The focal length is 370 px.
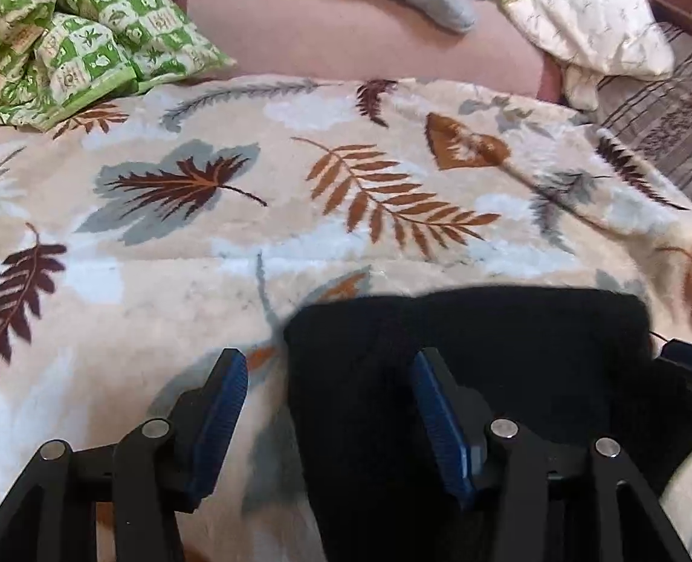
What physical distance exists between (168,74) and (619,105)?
72.9cm

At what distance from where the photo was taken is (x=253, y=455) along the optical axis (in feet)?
0.507

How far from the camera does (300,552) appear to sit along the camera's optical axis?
12.7cm

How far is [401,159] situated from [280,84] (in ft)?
0.730

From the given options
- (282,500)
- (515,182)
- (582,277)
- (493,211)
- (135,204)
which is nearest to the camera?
(282,500)

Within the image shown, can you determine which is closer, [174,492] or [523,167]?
[174,492]

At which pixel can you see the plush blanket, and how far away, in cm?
[106, 287], 19.5 cm

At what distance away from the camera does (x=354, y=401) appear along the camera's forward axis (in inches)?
5.34

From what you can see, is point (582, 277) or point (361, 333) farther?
point (582, 277)

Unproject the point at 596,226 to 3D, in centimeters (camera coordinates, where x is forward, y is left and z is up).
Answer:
(32.6, -26.5, 5.2)

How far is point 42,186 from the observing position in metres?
0.240

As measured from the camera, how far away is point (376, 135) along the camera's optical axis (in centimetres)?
37.0

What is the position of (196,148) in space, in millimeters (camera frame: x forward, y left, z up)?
(309, 138, 122)

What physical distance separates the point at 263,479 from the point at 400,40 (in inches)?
23.01

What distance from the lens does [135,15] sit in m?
0.316

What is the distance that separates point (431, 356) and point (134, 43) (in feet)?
1.560

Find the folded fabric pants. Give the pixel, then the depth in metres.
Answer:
(499,347), 0.147 metres

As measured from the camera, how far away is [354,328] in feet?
0.518

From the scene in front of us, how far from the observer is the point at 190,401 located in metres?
0.090
